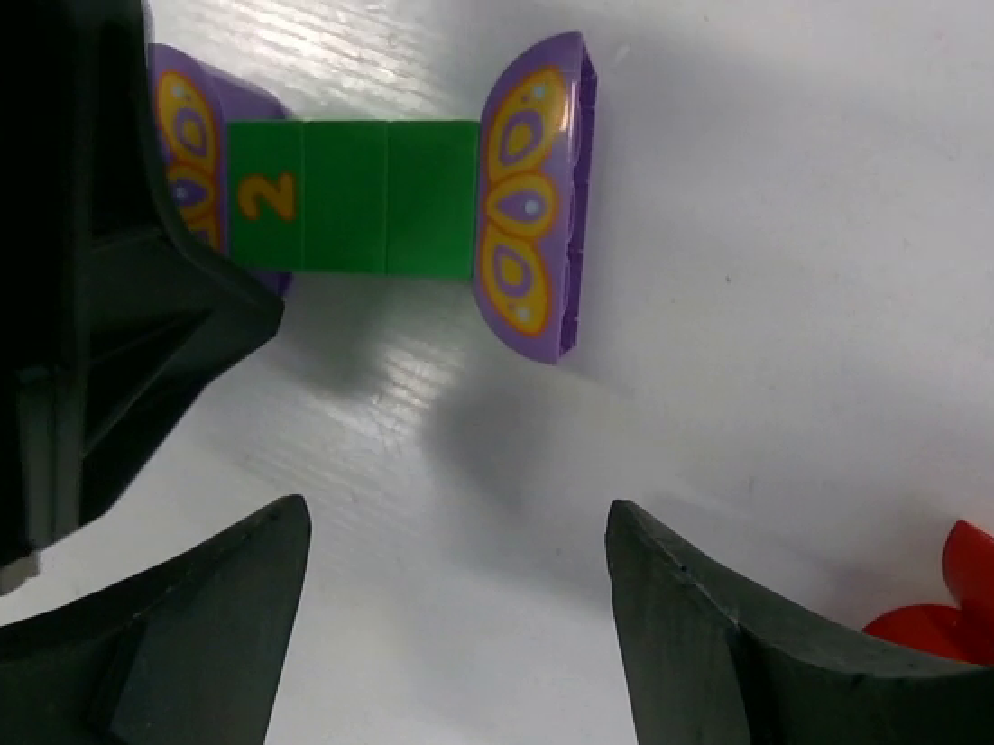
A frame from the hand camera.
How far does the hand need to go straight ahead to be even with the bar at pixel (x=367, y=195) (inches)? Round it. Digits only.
2

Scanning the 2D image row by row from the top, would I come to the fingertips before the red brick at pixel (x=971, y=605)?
Yes

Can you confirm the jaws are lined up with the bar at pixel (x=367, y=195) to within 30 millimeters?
No

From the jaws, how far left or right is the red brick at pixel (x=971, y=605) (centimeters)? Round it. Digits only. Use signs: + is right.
+12

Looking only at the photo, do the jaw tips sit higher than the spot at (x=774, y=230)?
No

